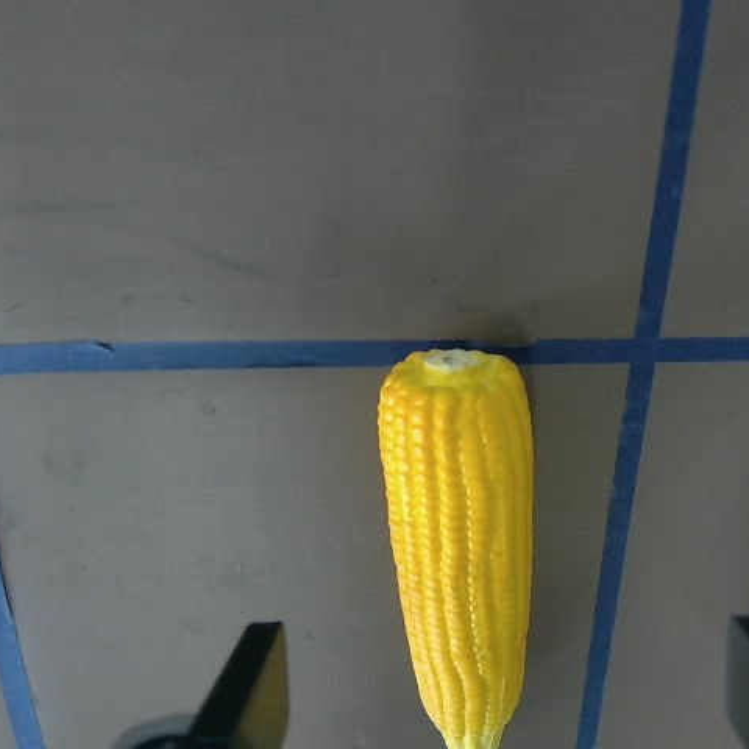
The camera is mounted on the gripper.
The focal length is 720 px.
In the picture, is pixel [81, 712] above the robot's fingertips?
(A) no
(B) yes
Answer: (A)
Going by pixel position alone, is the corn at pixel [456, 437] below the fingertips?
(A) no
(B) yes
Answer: (A)
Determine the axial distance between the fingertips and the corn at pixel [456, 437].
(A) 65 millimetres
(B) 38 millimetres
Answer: (A)
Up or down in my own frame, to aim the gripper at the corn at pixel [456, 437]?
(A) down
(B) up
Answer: (B)
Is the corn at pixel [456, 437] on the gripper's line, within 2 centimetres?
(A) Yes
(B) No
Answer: (B)
